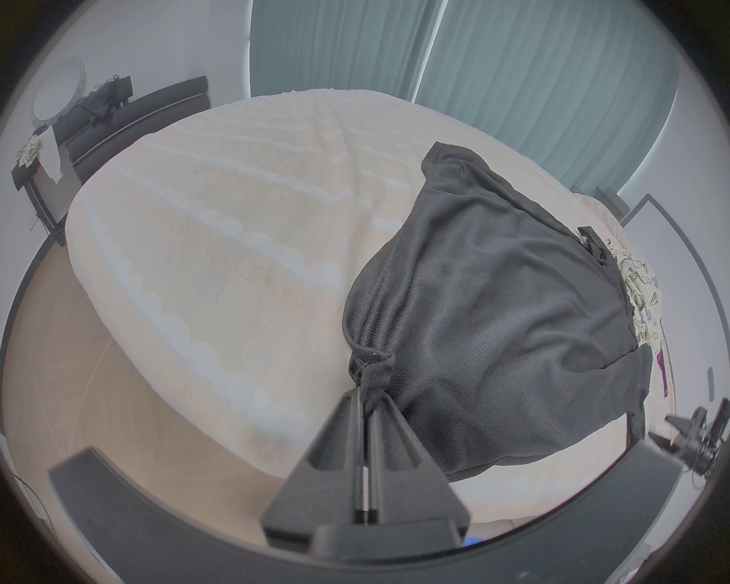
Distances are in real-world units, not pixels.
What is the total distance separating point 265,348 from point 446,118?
1200mm

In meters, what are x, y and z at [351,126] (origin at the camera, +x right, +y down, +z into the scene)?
(-0.022, -0.305, 0.299)

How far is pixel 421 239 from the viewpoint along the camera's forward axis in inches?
5.62

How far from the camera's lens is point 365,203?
6.45 inches

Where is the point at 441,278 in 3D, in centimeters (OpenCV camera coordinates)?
(5.3, -0.9, 13.0)

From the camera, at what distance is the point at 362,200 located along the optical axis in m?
0.17

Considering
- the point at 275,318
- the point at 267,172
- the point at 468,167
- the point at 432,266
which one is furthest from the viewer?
the point at 468,167

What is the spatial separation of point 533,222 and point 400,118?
47.3cm

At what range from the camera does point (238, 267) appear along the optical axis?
111 mm

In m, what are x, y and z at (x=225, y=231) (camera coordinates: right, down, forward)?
(-0.102, -0.044, 0.124)

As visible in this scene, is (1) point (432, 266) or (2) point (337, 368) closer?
(2) point (337, 368)

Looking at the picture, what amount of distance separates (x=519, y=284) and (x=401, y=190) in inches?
5.80

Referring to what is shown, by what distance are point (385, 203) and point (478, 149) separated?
519mm

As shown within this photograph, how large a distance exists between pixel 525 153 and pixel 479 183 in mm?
1523

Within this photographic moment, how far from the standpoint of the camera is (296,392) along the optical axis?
8.4 cm

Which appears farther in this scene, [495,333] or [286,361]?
[495,333]

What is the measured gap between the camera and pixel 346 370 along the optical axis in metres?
0.09

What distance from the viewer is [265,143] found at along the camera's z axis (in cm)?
21.5

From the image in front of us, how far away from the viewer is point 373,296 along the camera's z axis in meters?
0.11

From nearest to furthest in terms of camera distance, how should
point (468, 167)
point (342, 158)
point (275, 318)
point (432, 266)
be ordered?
point (275, 318) → point (432, 266) → point (342, 158) → point (468, 167)

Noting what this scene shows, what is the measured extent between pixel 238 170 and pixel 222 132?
0.614 feet

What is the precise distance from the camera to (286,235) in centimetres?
13.1

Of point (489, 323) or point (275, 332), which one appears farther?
point (489, 323)
